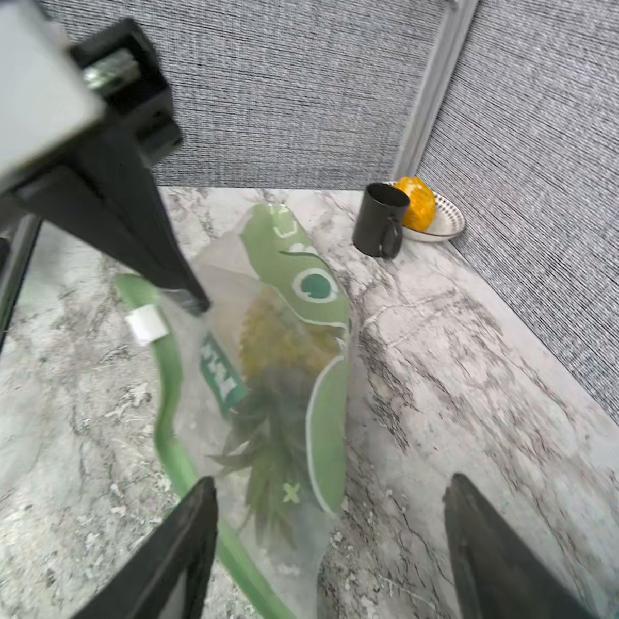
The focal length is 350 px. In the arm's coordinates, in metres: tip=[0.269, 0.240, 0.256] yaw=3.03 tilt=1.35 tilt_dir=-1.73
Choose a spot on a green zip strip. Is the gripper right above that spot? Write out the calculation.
Green zip strip: at (138, 293)
Going straight down, the gripper lands: below the image
Gap right in the image ≈ -0.086 m
Gap up in the image ≈ 0.076 m
Image right, in the arm's axes = (cos(yaw), sin(yaw)) = (cos(3.03), sin(3.03)) = (-0.994, 0.111)
Image up, in the arm's axes = (-sin(yaw), cos(yaw)) = (-0.111, -0.994)
Move = gap right · image right + gap up · image up = -0.086 · (-0.994, 0.111) + 0.076 · (-0.111, -0.994) = (0.077, -0.085) m
Goal = tip + move = (0.269, 0.240) + (0.077, -0.085) = (0.346, 0.155) m
Distance to move = √(0.077² + (-0.085)²) = 0.115 m
Lined up (within 0.02 m)? 0.115 ≥ 0.02, so no
